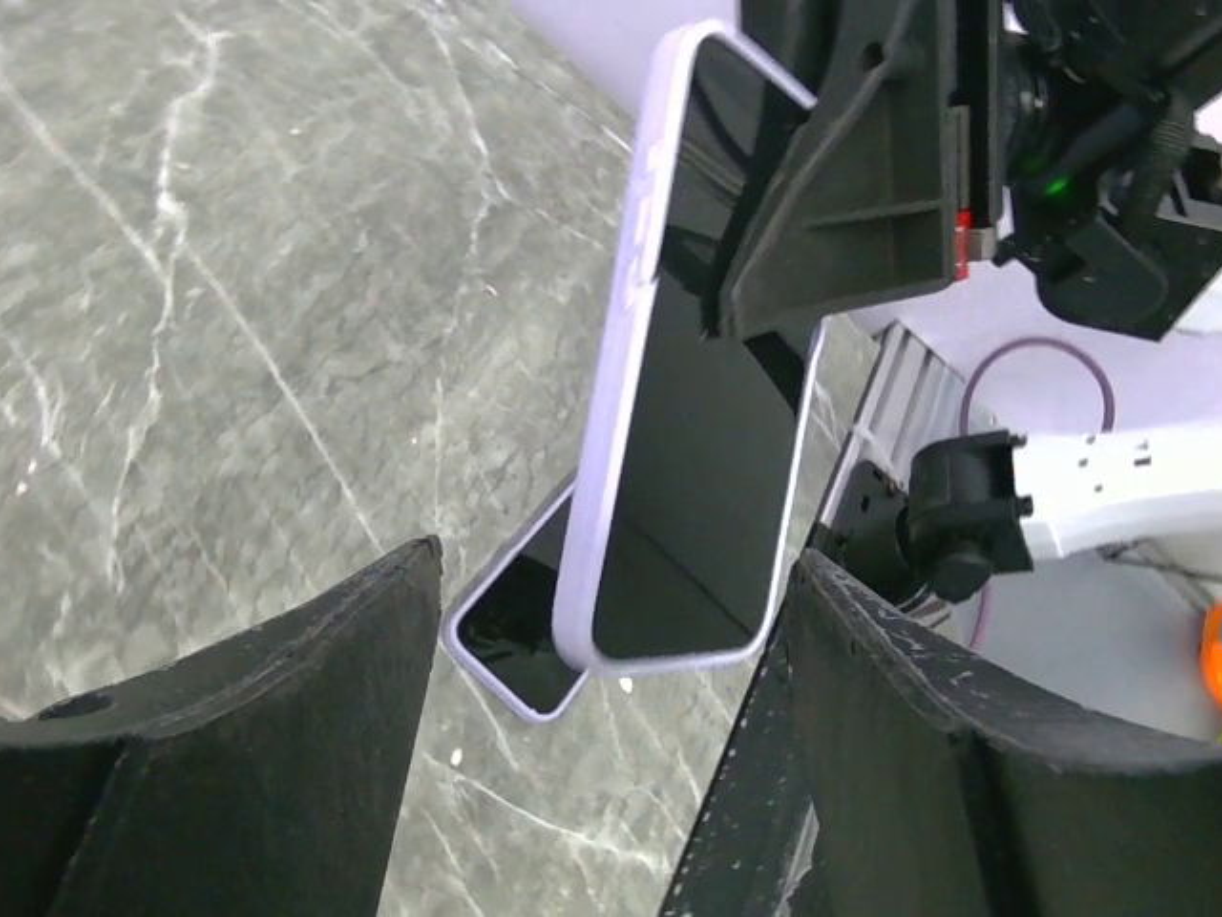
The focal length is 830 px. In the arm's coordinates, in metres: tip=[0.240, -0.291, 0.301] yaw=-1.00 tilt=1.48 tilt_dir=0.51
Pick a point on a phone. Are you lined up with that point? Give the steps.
Phone: at (697, 411)
Where the gripper would land, going straight down: (293, 808)
Error right in the image: about 0.026 m
Error up in the image: about 0.050 m
Image right, in the arm's axes = (cos(yaw), sin(yaw)) = (cos(-1.00), sin(-1.00)) = (0.540, -0.841)
Image up, in the arm's axes = (-sin(yaw), cos(yaw)) = (0.841, 0.540)
Move = error right * image right + error up * image up = 0.026 * (0.540, -0.841) + 0.050 * (0.841, 0.540) = (0.056, 0.005) m
New position = tip + move = (0.240, -0.291) + (0.056, 0.005) = (0.296, -0.286) m
Distance to move = sqrt(0.056^2 + 0.005^2) = 0.056 m
Lined up (within 0.02 m)? 0.056 >= 0.02, so no
